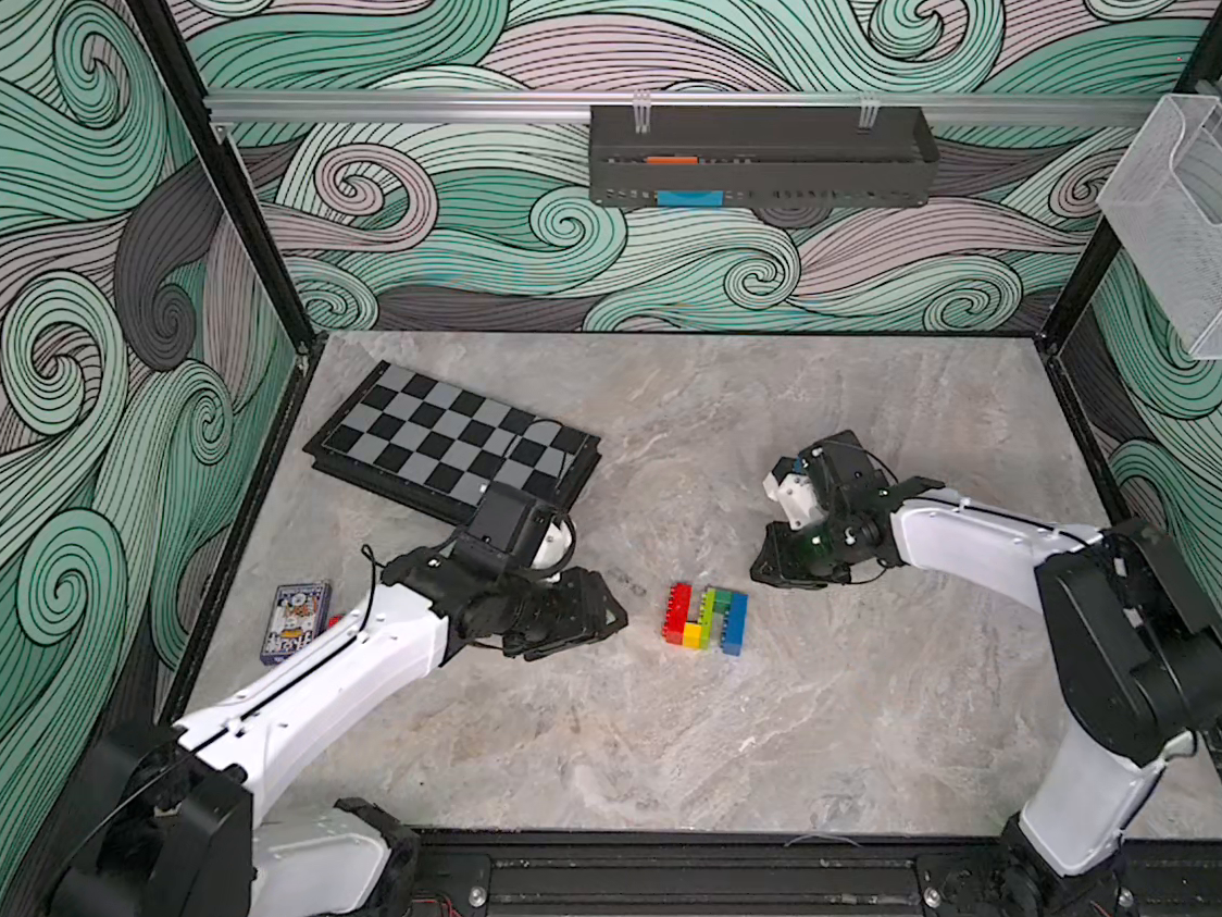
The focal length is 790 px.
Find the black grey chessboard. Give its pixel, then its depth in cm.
(422, 440), 106.4 cm
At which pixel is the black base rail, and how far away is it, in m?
(491, 893), 0.752 m
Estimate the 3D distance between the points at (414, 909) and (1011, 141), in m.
1.10
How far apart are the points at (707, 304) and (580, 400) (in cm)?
25.9
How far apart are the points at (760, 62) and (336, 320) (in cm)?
75.4
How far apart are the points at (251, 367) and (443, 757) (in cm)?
62.7
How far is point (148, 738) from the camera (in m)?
0.43
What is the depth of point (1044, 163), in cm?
105.1
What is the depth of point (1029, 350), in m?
1.22
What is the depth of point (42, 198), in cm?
73.7
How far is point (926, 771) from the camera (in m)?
0.83
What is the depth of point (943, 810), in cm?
80.4
